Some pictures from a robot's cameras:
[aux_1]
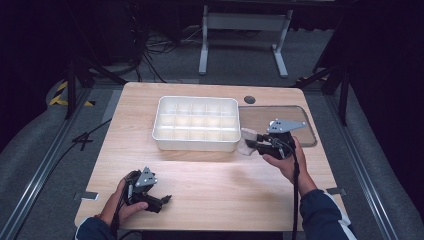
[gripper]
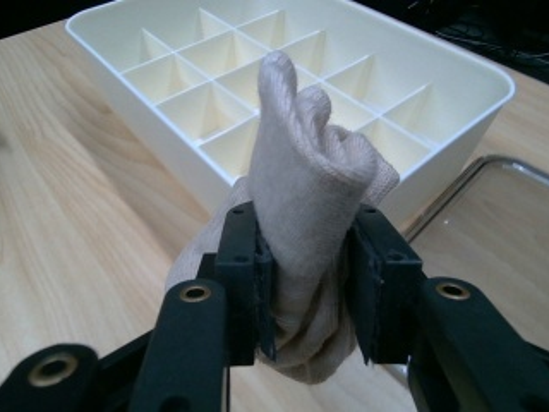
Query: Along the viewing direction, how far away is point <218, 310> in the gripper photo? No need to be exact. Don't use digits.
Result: six centimetres
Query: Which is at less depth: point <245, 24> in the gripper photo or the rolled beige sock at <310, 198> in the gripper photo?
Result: the rolled beige sock at <310, 198> in the gripper photo
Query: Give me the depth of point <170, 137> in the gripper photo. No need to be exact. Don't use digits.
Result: twenty-three centimetres
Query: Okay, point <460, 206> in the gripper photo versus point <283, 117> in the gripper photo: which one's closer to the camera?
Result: point <283, 117> in the gripper photo
